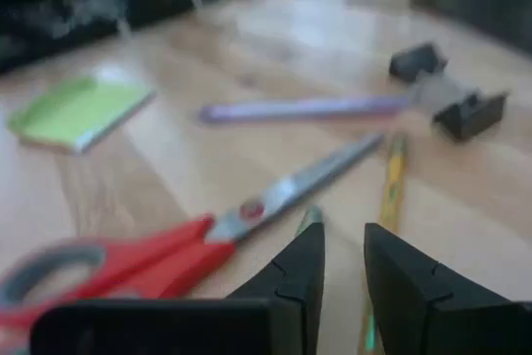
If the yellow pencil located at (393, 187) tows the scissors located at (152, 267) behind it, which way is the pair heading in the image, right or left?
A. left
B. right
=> B. right
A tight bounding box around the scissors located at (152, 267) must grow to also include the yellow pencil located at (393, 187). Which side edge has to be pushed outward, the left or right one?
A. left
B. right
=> B. right
